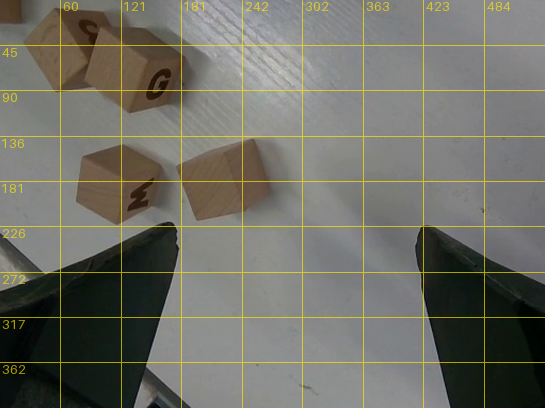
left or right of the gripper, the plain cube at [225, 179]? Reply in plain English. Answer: In the photo, the plain cube at [225, 179] is found to the left of the gripper.
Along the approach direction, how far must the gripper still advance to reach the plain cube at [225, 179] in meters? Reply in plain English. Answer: Counting only the direction the gripper points, the plain cube at [225, 179] is ahead of the jaw tips by 0.044 m.
